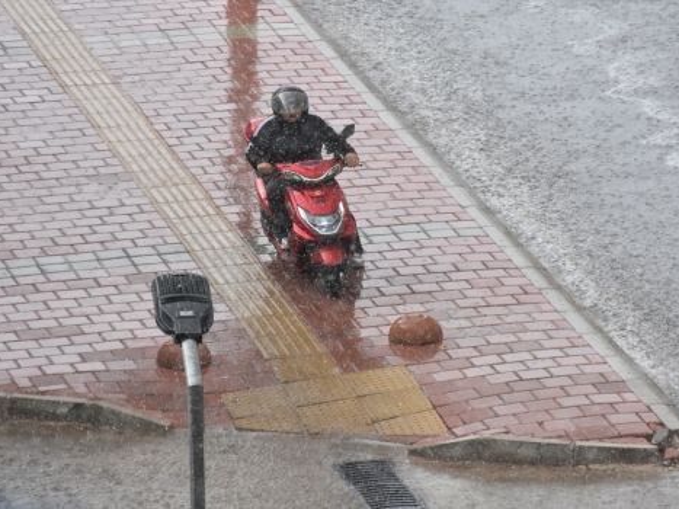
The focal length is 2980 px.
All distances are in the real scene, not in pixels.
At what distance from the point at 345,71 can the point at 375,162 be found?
11.6 feet

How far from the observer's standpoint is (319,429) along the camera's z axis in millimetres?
19815

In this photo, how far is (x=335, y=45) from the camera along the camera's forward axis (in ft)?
105

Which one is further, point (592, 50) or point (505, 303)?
point (592, 50)

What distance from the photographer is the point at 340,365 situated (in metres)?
21.4

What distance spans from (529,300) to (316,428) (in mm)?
3993

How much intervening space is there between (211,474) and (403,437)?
158cm

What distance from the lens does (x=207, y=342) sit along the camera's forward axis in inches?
854

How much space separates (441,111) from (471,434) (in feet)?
33.6

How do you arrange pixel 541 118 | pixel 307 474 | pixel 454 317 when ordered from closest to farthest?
pixel 307 474 → pixel 454 317 → pixel 541 118

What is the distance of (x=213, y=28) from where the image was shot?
3242cm

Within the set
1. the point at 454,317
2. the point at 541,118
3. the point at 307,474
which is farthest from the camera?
the point at 541,118

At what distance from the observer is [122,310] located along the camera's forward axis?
73.3 feet

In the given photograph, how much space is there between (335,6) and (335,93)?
13.8 ft

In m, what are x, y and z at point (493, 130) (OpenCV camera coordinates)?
(1.49, -1.20, 28.85)

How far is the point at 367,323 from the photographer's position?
22530 millimetres

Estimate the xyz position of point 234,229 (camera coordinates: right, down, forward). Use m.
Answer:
(-0.88, -0.21, 25.04)

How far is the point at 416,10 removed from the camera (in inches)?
1325

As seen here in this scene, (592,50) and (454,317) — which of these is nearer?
(454,317)

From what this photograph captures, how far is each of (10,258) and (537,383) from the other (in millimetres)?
4808

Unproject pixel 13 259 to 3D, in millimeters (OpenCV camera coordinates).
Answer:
(-2573, 40, 23571)

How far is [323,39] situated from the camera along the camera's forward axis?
32.3m
